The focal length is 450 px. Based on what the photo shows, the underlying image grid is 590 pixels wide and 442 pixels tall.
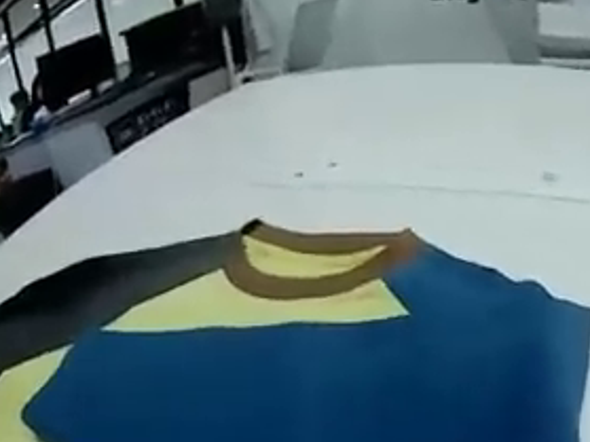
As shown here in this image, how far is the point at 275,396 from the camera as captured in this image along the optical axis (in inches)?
7.68

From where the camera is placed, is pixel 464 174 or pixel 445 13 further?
pixel 445 13

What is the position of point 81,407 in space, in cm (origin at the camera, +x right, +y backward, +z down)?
(-13.0, -22.2, 9.7)

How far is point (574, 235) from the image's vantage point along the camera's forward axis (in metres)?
0.25

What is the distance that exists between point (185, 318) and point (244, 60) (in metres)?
2.47

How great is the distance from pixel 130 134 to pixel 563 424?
7.429ft

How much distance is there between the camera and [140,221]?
452mm

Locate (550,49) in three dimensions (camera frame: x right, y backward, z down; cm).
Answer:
(97.7, -152.8, -75.9)

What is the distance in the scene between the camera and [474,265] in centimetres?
24.3

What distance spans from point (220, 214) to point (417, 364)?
26.0 cm

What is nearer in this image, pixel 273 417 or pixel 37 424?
pixel 273 417

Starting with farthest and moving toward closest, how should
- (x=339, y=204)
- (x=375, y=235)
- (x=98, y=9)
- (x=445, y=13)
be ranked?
(x=98, y=9) > (x=445, y=13) > (x=339, y=204) > (x=375, y=235)

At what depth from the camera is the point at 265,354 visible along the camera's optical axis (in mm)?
222

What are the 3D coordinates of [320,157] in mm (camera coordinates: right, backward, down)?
(25, -472, -67)

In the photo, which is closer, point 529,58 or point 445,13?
point 529,58

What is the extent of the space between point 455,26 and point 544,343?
244.8cm

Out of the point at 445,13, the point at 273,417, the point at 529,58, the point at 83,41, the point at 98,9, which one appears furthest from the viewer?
the point at 98,9

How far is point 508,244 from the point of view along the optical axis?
261 millimetres

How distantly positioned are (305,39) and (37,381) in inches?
84.31

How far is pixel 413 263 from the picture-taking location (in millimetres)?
259

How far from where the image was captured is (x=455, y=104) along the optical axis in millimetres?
564

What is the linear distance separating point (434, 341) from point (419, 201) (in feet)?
0.52

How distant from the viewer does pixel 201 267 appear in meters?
0.32
